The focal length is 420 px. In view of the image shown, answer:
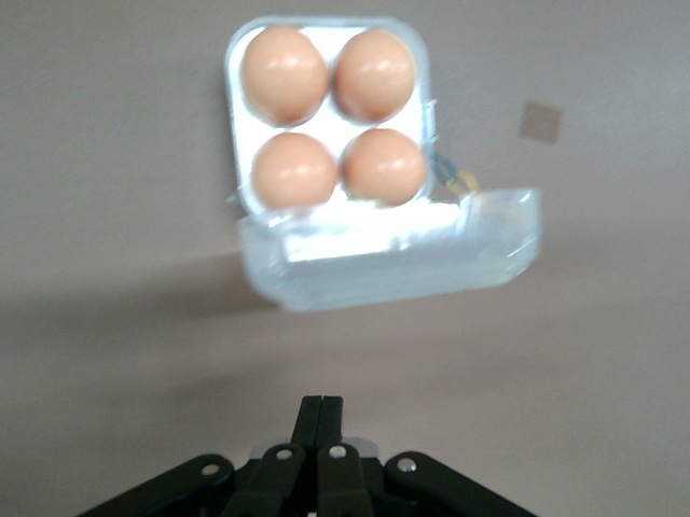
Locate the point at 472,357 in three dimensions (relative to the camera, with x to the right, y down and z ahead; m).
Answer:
(0.085, 0.064, 0.284)

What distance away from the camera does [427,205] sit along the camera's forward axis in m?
0.21

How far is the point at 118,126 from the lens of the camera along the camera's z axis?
0.22m

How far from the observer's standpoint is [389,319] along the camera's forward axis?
0.874ft

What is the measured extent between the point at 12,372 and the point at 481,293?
0.908ft

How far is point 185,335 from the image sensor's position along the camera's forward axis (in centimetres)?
23.8

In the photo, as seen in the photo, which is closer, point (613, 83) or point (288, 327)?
point (288, 327)

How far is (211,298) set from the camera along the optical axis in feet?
0.79

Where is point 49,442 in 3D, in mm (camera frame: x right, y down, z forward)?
(-165, 99, 228)

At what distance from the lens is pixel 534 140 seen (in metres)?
0.28

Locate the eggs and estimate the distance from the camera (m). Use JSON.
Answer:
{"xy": [286, 73], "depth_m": 0.186}

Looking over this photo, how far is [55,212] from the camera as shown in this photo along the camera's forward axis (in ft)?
0.71

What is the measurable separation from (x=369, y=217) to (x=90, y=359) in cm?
17.2

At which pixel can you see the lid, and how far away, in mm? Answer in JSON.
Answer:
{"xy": [388, 253], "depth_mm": 197}

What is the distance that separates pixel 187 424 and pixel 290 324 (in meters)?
0.08

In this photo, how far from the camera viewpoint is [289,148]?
195 millimetres

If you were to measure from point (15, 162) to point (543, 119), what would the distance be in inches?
12.13

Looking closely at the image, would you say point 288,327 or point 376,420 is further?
point 376,420

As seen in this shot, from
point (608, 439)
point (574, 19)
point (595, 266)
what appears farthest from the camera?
point (608, 439)
